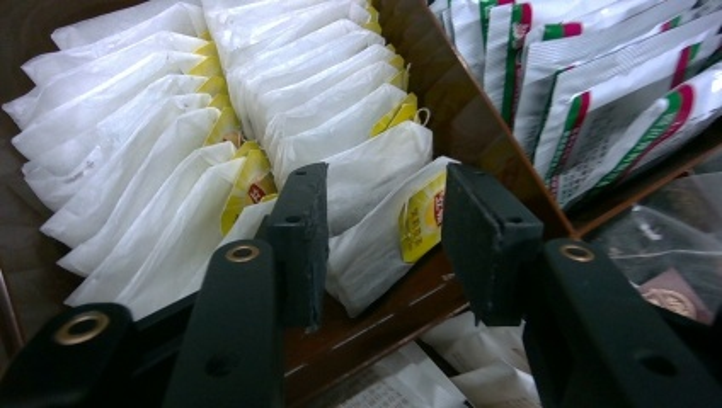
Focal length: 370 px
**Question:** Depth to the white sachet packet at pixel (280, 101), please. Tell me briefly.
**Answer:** I'd say 11.1 cm.

